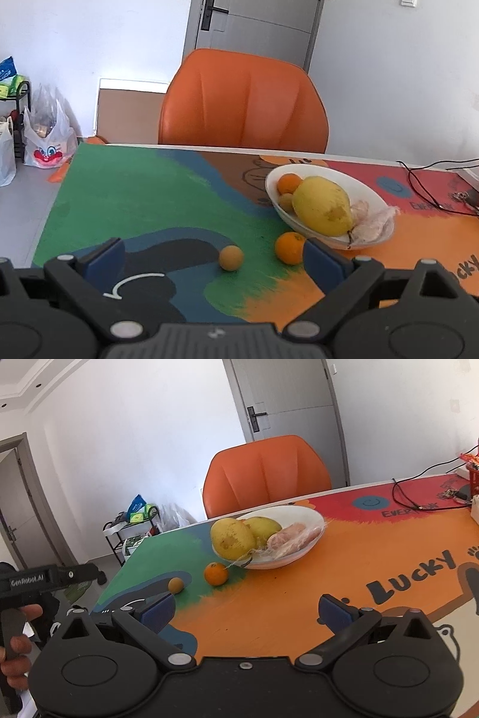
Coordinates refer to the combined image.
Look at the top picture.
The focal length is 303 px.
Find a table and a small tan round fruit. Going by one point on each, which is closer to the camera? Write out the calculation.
Table: at (146, 191), depth ≈ 41.9 cm
Small tan round fruit: at (231, 257), depth ≈ 30.5 cm
Compare the depths: 30.5 < 41.9
Answer: small tan round fruit
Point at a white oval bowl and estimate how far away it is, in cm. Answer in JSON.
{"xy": [367, 191], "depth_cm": 45.3}
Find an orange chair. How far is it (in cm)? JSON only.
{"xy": [243, 101], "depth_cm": 83.9}
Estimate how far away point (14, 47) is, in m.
1.509
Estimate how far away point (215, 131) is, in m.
0.825
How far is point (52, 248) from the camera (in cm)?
28.6
